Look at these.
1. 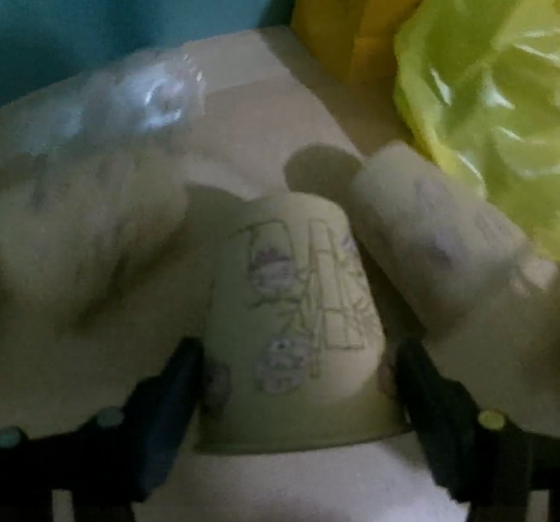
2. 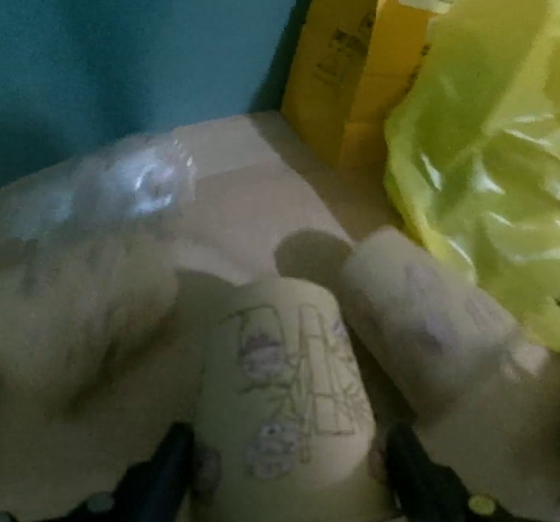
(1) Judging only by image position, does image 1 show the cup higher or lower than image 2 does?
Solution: higher
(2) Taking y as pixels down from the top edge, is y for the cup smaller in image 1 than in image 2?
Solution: yes
